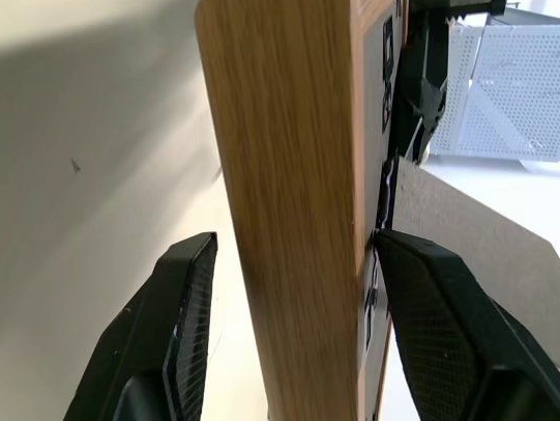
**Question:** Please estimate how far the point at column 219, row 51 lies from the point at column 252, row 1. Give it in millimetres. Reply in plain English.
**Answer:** My estimate is 10 mm.

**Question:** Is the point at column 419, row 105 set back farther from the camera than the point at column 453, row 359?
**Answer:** yes

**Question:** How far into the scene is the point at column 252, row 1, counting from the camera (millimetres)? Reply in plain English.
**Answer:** Close to 68 mm.

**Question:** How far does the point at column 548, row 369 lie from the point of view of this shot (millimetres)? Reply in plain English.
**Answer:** It's roughly 62 mm from the lens.

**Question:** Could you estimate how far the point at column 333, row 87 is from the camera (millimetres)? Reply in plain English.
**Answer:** Around 71 mm.

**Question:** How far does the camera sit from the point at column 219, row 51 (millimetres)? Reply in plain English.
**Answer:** Somewhere near 73 mm.

